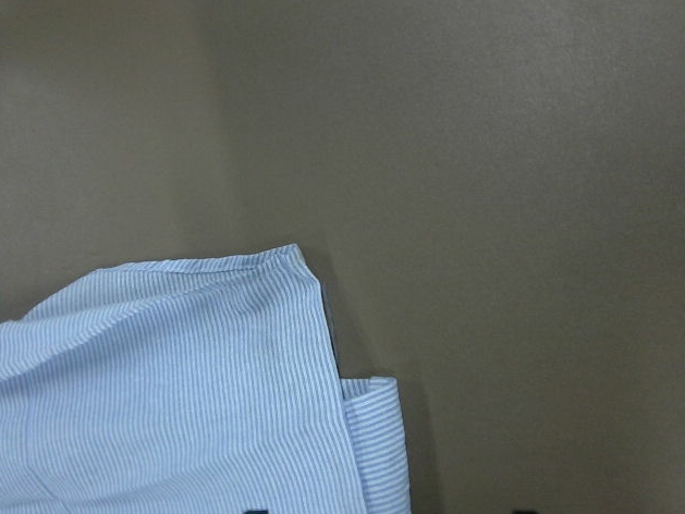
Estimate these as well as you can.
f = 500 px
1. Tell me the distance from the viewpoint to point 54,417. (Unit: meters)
Point 54,417 sits about 0.266 meters away.
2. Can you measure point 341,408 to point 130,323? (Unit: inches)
roughly 4.7 inches
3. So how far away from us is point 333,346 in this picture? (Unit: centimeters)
About 23.0 centimeters.
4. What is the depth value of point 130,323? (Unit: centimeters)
Roughly 25.7 centimeters.
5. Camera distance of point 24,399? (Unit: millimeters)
Estimated at 273 millimeters.
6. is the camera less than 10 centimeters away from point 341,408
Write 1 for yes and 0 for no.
0
